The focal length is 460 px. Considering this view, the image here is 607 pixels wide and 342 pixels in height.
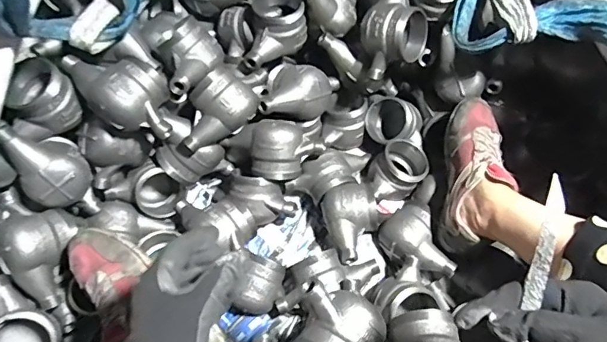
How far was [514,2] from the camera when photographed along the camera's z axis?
2.013 ft

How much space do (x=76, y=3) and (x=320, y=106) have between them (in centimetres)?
38.4

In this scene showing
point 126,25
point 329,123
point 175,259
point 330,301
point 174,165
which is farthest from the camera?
point 329,123

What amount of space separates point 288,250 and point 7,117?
16.78 inches

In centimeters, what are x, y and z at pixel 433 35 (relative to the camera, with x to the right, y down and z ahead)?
(20.6, -21.1, 72.0)

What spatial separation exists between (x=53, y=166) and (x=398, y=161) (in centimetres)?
51.5

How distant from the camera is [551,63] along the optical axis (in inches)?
26.98

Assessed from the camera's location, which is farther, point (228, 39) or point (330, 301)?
point (228, 39)

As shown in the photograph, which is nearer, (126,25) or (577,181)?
(126,25)

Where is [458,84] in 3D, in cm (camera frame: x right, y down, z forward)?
(24.6, -13.4, 71.6)

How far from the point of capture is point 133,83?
635 millimetres

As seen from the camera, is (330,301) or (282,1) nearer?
(330,301)

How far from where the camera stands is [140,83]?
0.64 m

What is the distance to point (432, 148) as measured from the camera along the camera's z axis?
0.80 metres

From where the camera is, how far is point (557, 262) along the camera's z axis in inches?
19.01

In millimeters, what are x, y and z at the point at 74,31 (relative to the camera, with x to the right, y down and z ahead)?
(-289, -177, 633)

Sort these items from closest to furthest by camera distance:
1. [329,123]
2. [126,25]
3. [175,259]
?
[175,259], [126,25], [329,123]

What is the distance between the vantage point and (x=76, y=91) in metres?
0.67

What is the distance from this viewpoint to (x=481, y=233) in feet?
2.00

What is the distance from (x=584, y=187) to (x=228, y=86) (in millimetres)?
610

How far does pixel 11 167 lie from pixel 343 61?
497 millimetres

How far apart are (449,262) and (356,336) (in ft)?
0.89

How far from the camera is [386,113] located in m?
0.81
